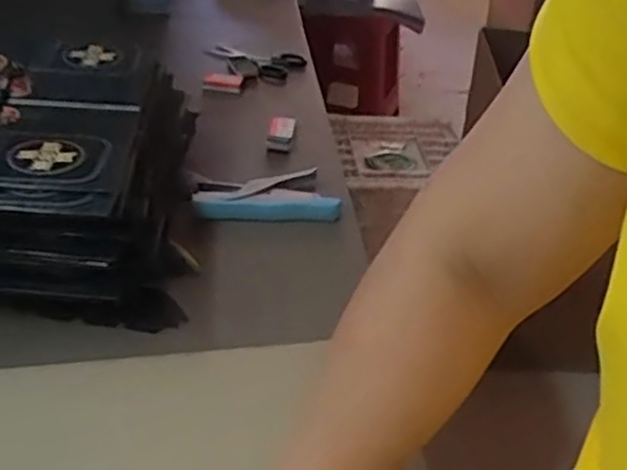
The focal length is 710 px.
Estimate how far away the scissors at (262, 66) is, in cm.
102.0
